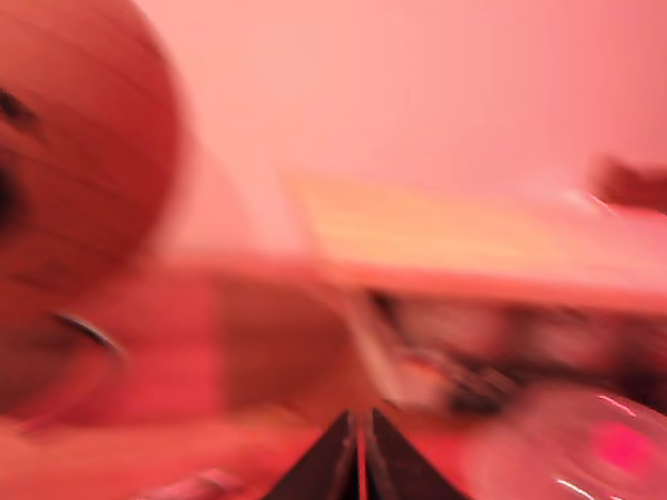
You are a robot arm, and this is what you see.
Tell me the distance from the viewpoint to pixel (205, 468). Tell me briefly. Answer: Roughly 439 millimeters.
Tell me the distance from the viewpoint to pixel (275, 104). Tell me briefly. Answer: Roughly 784 millimeters.
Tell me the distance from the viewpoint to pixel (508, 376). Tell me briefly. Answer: Roughly 571 millimeters.
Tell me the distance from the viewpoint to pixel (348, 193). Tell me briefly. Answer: Roughly 634 millimeters.
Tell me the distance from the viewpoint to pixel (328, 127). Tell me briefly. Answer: Roughly 813 millimeters.
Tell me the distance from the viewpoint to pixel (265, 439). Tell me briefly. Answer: Roughly 482 millimeters.
